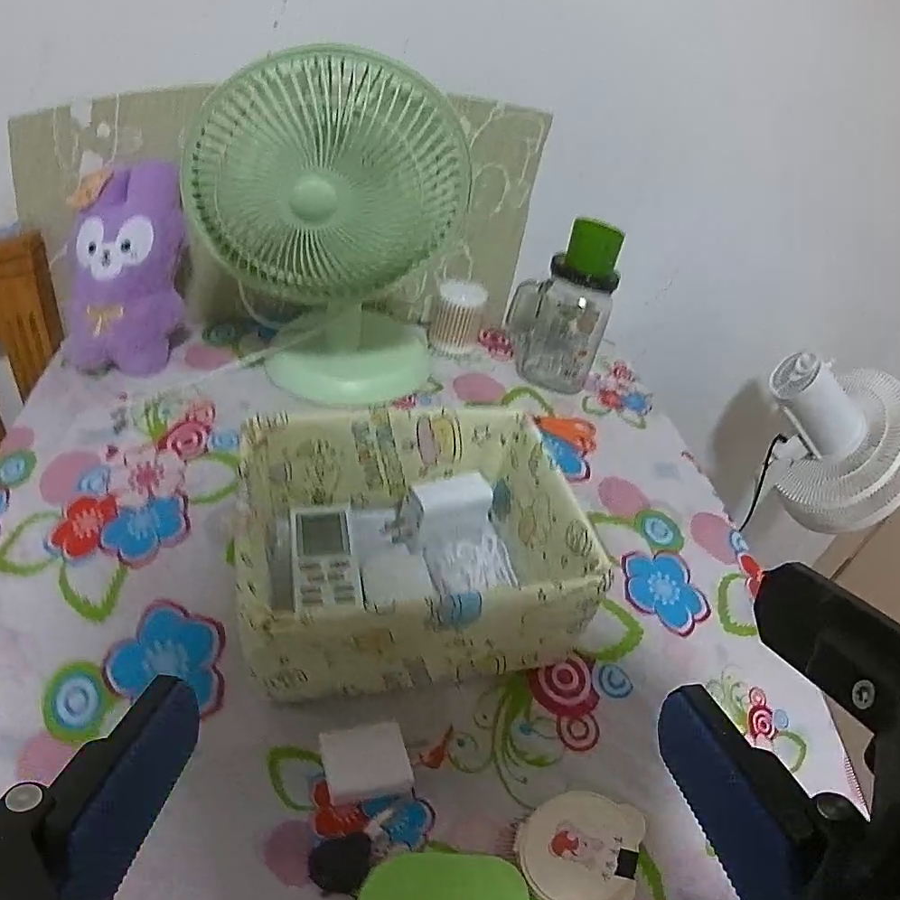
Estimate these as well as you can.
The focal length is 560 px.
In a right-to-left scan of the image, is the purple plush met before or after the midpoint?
after
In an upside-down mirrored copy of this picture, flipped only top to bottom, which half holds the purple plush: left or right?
left
